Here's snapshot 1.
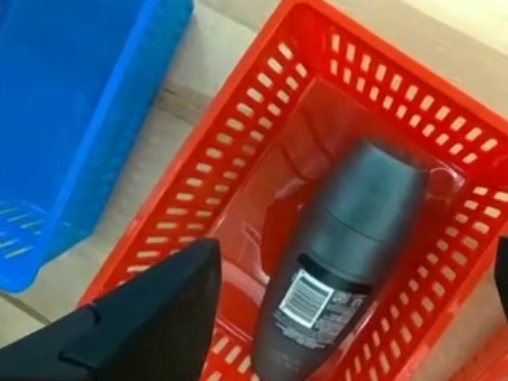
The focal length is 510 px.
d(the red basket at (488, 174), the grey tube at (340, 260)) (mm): 72
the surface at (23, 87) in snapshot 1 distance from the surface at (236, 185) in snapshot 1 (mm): 118
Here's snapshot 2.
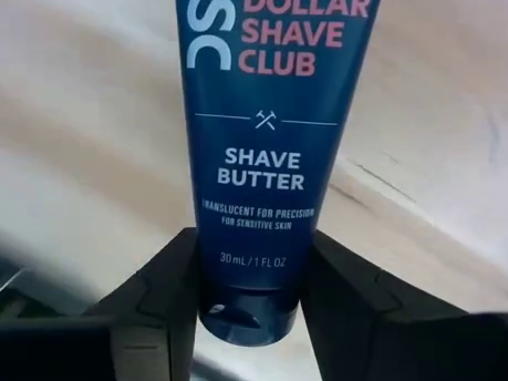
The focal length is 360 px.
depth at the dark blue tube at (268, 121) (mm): 67
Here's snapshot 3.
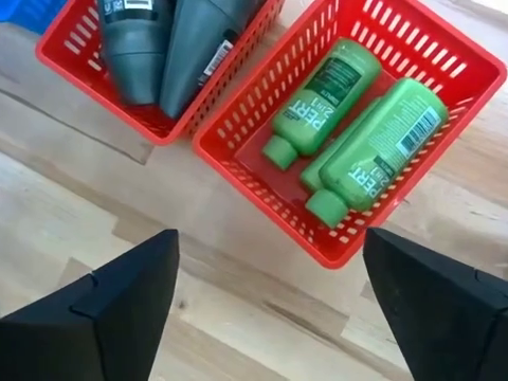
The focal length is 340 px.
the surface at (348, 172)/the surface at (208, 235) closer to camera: surface at (348, 172)
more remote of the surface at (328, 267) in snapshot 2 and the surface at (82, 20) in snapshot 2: surface at (82, 20) in snapshot 2
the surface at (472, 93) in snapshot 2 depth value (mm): 114
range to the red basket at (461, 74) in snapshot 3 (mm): 218
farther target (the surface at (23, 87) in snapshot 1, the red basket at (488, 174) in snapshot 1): surface at (23, 87) in snapshot 1
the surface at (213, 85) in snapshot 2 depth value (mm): 65
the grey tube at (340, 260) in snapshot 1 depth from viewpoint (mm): 188
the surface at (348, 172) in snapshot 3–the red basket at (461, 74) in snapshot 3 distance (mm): 98
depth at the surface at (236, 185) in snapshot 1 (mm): 240
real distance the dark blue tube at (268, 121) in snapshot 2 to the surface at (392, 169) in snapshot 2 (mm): 77
